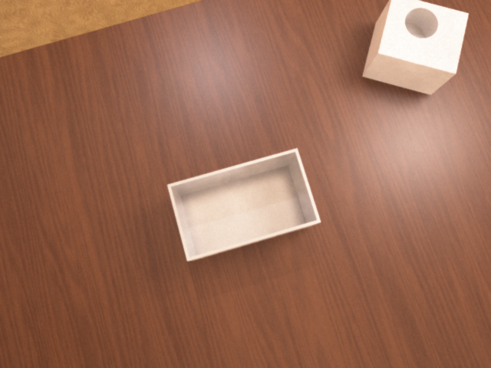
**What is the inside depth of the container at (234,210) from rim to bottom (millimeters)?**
Around 67 mm.

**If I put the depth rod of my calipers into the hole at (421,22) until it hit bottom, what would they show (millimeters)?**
Around 33 mm.

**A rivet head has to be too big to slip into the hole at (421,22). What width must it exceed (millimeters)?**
Around 38 mm.

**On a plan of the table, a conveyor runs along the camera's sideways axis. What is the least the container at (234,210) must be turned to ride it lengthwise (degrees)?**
Around 16 degrees.

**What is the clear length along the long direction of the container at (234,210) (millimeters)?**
Around 135 mm.

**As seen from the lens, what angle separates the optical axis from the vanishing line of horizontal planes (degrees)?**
Around 80 degrees.

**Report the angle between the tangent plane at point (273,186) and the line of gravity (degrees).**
Around 90 degrees.

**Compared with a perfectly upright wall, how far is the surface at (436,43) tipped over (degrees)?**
Around 90 degrees.

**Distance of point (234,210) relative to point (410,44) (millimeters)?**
Around 275 mm.

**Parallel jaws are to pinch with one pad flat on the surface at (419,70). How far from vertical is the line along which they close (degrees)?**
Around 90 degrees.

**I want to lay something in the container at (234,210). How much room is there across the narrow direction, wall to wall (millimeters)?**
Around 75 mm.

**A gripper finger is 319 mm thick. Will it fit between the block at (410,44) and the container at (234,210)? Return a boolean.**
False

